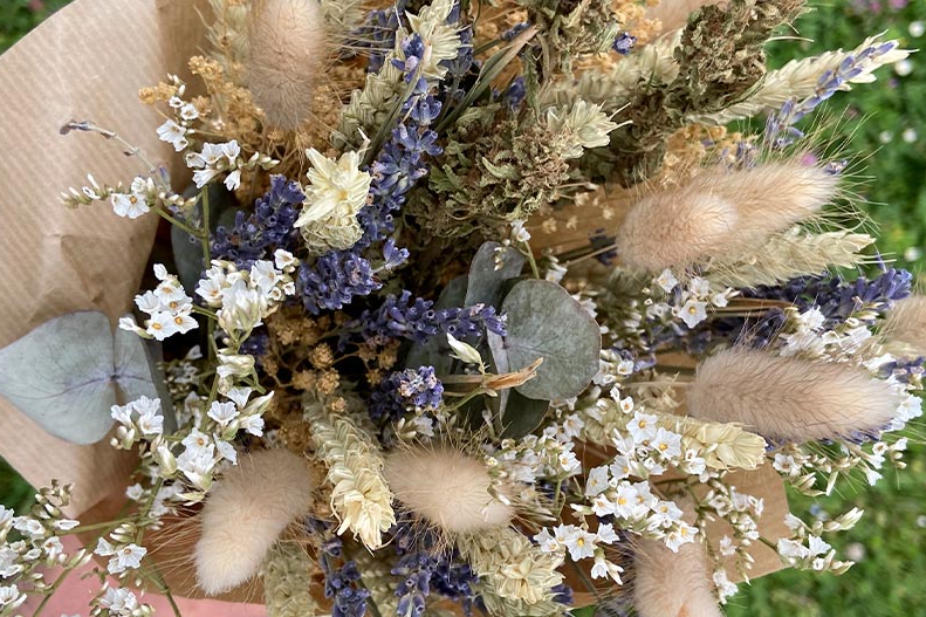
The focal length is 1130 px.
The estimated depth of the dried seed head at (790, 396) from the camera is 0.24 m.
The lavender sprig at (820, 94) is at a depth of 0.26 m.
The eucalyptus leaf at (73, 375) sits 0.26 m from the camera.
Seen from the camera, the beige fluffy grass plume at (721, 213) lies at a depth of 0.24 m.
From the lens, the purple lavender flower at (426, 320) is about 0.24 m away.
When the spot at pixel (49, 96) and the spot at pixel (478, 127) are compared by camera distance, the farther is the spot at pixel (49, 96).
